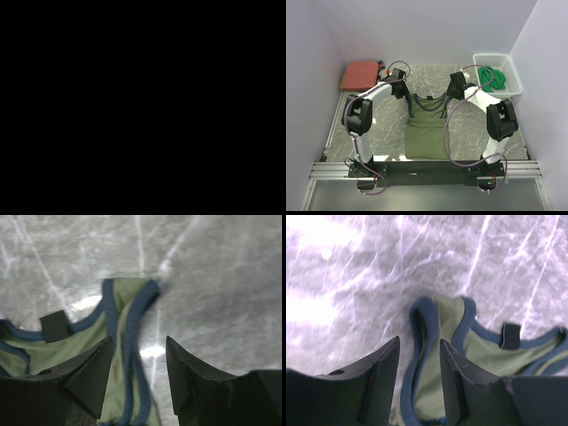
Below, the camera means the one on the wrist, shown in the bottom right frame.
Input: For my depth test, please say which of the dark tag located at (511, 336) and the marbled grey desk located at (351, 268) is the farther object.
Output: The dark tag
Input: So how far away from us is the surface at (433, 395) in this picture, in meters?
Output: About 0.25 meters
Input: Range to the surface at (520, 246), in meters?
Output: About 0.21 meters
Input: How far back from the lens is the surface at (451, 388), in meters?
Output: About 0.08 meters
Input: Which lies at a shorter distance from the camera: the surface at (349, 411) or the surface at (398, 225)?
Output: The surface at (349, 411)
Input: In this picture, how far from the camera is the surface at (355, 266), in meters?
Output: About 0.16 meters
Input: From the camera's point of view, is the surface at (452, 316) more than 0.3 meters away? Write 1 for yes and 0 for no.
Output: 0
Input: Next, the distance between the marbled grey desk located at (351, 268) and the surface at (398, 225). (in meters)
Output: About 0.06 meters
